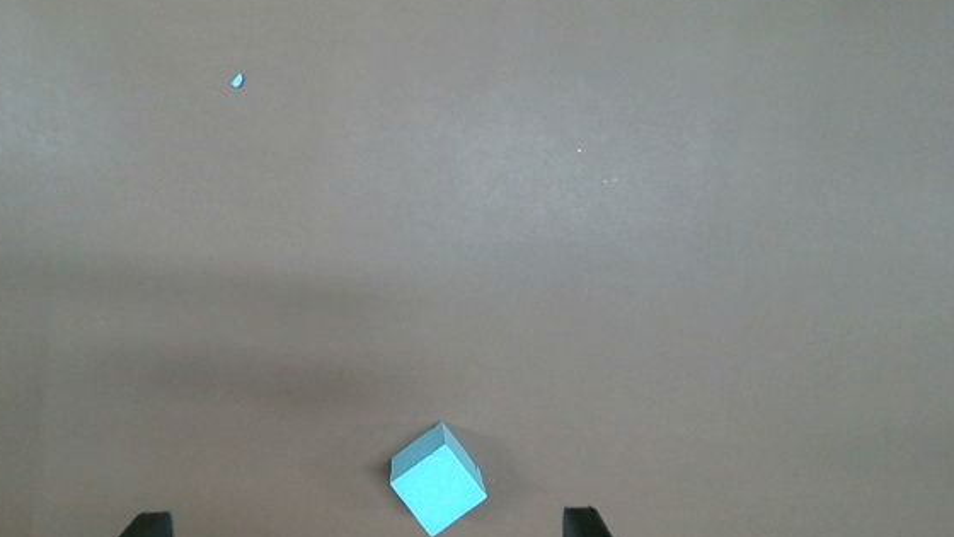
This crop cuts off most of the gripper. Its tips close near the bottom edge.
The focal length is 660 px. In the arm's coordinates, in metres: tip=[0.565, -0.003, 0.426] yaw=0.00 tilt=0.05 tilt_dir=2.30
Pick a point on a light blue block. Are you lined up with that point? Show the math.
Light blue block: at (438, 483)
Spot straight below the gripper: (413, 305)
Gap right in the image ≈ 0.021 m
Gap up in the image ≈ -0.140 m
Image right, in the arm's axes = (cos(yaw), sin(yaw)) = (cos(0.00), sin(0.00)) = (1.000, 0.000)
Image up, in the arm's axes = (-sin(yaw), cos(yaw)) = (0.000, 1.000)
Move = gap right × image right + gap up × image up = 0.021 × (1.000, 0.000) + (-0.140) × (0.000, 1.000) = (0.021, -0.140) m
Target = tip + move = (0.565, -0.003) + (0.021, -0.140) = (0.586, -0.143) m
Length of the move = √(0.021² + (-0.140)²) = 0.142 m
Lined up (within 0.02 m)? 0.142 ≥ 0.02, so no
